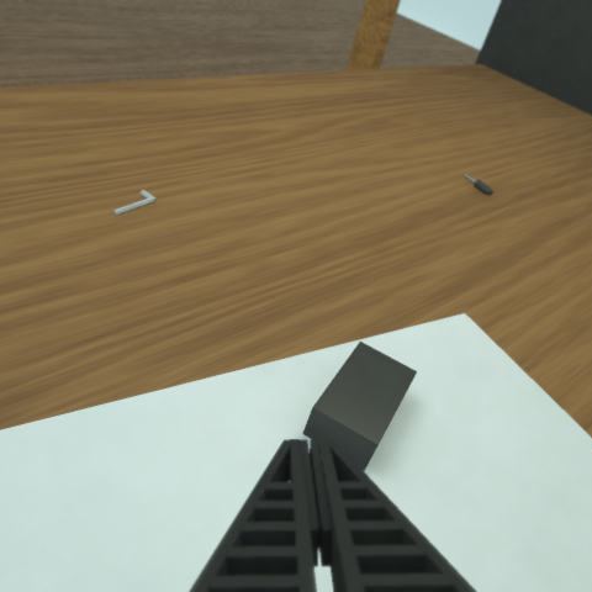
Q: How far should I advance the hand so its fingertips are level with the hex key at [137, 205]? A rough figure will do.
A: Around 0.29 meters forward.
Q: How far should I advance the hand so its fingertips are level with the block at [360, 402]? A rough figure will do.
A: Around 0.13 meters forward.
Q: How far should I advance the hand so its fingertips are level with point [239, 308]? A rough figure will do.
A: Around 0.21 meters forward.
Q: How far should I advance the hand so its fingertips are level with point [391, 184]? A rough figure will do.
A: Around 0.43 meters forward.
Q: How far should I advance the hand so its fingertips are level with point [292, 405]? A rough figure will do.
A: Around 0.14 meters forward.
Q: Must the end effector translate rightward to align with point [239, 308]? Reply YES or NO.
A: NO
